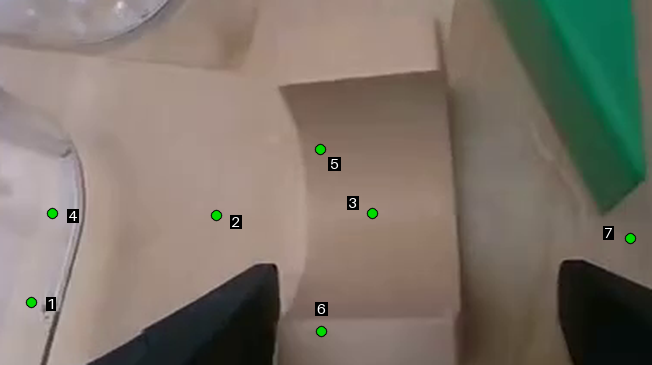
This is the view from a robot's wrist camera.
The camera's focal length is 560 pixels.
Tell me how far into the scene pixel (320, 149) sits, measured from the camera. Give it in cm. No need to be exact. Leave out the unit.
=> 11
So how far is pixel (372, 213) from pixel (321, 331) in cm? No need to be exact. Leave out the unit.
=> 3
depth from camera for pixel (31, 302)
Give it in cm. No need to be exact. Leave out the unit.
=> 14
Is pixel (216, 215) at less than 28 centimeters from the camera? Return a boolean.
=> True
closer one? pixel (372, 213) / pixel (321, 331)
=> pixel (321, 331)
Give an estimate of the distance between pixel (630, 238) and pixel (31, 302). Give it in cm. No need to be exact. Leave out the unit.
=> 14
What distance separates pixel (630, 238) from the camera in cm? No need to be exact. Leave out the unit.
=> 10
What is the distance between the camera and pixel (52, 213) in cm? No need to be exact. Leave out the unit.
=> 14
